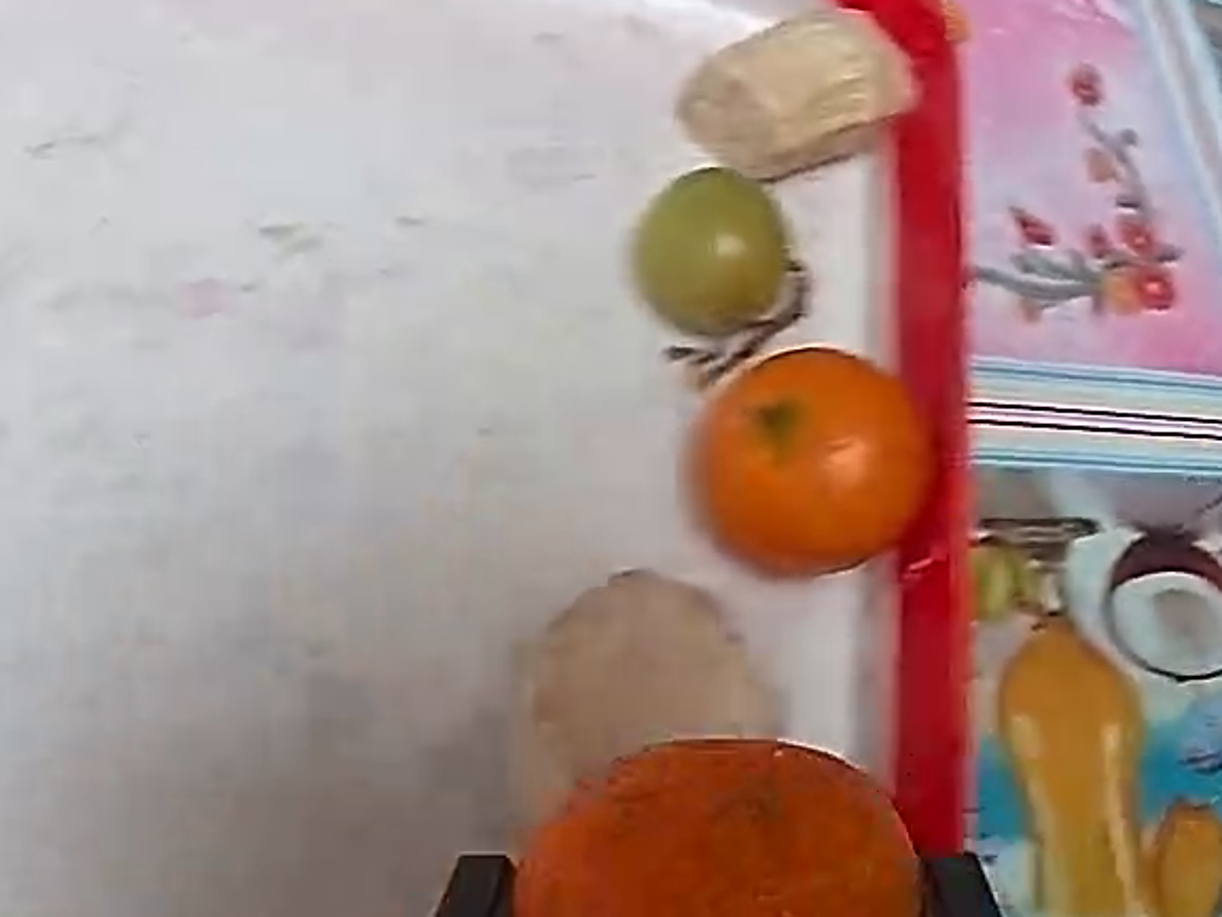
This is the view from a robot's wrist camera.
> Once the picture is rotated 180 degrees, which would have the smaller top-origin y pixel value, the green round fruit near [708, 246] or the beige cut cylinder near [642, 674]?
the beige cut cylinder
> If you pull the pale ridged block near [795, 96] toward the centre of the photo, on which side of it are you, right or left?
left
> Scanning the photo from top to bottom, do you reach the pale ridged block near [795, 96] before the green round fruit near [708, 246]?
yes
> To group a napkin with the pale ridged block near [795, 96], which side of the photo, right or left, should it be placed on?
right
